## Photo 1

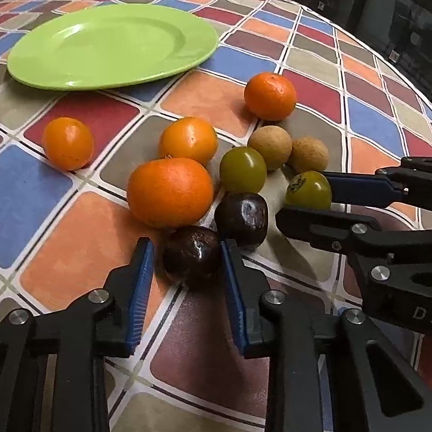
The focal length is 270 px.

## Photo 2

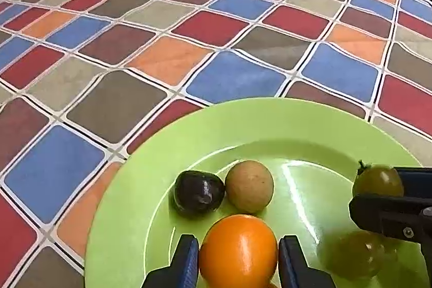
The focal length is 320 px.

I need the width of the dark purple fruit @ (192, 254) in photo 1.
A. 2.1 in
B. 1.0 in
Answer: B. 1.0 in
